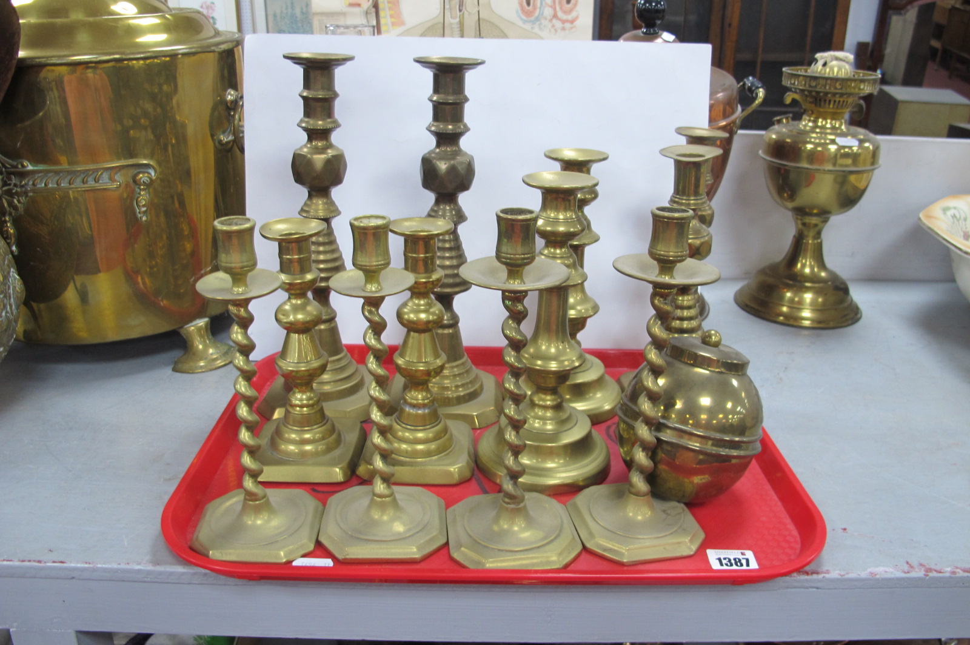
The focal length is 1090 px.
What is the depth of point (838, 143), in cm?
104.7
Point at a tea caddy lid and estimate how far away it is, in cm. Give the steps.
Pixel: (708, 353)
Opposite edges: (670, 344), (747, 365)
Size in the image = sqrt((747 - 670)^2 + (365 - 344)^2) = 80 px
Real size ≈ 5.7 cm
Depth = focal length * real size / size in the image = 1090 * 5.7 / 80 = 77.7 cm
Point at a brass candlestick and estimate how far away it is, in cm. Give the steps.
Pixel: (326, 248)
Opposite edges: (317, 53), (334, 417)
Size in the image = sqrt((334 - 317)^2 + (417 - 53)^2) = 364 px
Real size ≈ 29.5 cm
Depth = focal length * real size / size in the image = 1090 * 29.5 / 364 = 88.3 cm
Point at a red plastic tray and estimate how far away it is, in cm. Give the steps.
Pixel: (725, 520)
Opposite edges: (172, 501), (822, 525)
Size in the image = sqrt((822 - 172)^2 + (525 - 501)^2) = 650 px
Real size ≈ 46.5 cm
Depth = focal length * real size / size in the image = 1090 * 46.5 / 650 = 78.0 cm
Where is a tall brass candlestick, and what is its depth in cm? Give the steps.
Pixel: (447, 184)
Opposite edges: (441, 56), (462, 420)
Size in the image = sqrt((462 - 441)^2 + (420 - 56)^2) = 365 px
Real size ≈ 29.7 cm
Depth = focal length * real size / size in the image = 1090 * 29.7 / 365 = 88.7 cm
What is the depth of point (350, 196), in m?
1.012
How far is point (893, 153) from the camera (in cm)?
118.7
